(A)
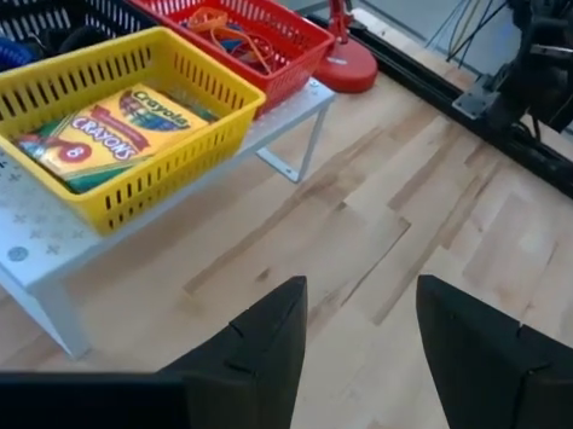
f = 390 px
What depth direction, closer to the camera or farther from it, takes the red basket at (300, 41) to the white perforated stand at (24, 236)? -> closer
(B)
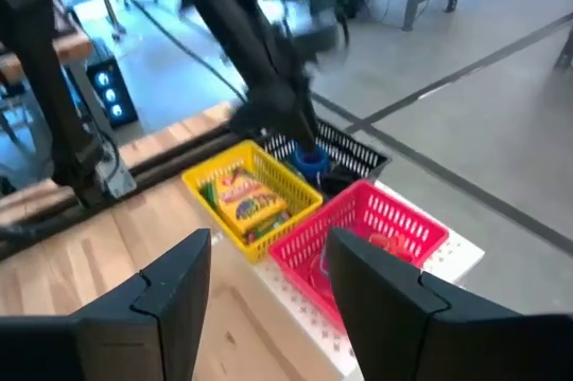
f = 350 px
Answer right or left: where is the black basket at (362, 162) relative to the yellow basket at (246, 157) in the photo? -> right
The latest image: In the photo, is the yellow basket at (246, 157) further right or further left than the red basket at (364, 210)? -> left
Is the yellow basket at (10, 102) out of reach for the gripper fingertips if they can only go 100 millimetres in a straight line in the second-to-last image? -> yes
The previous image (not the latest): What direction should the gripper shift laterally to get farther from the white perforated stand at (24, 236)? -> right
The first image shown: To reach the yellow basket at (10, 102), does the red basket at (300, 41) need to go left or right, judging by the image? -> left
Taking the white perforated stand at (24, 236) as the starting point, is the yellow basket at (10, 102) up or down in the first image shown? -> up
